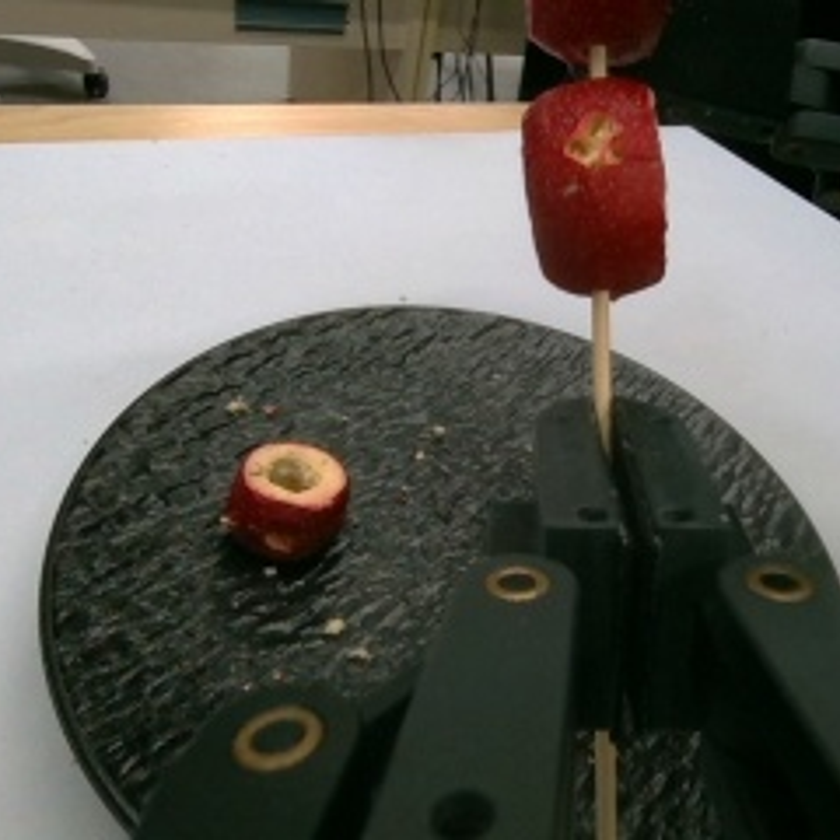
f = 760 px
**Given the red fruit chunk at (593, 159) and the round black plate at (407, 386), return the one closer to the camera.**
the red fruit chunk

